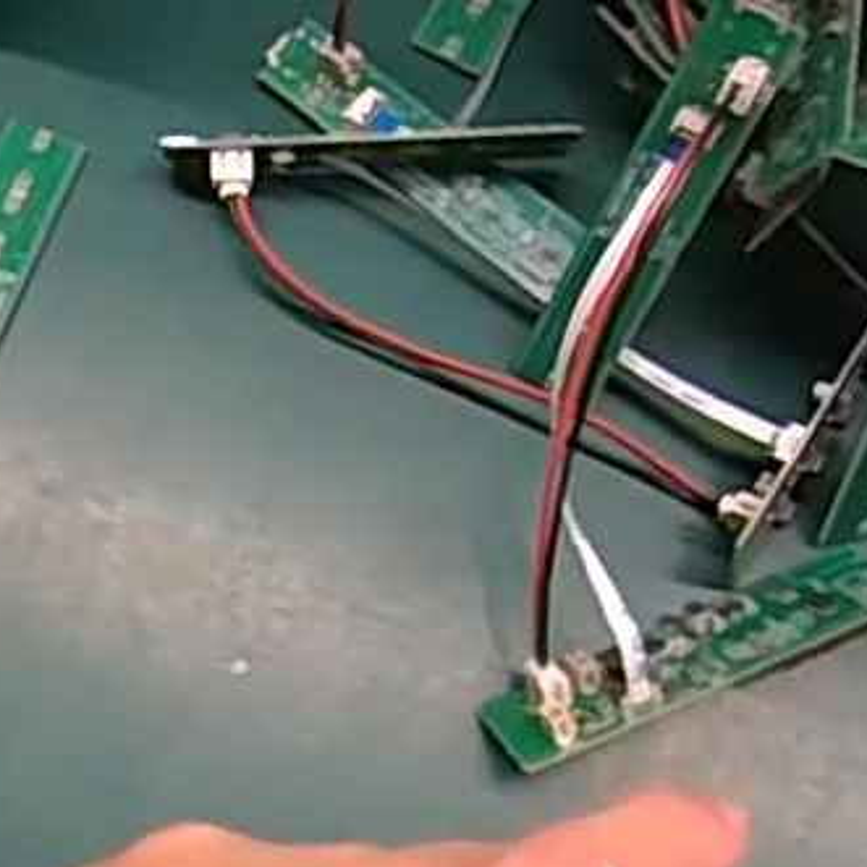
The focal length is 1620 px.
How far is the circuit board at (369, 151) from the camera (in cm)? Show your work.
Edges: (158, 148), (583, 135)
Physical span ≈ 8.8 cm
Span in pixels = √((583 - 158)² + (148 - 135)²) = 425 px
Depth = focal length × physical span / span in pixels = 1620 × 8.8 / 425 = 33.5 cm
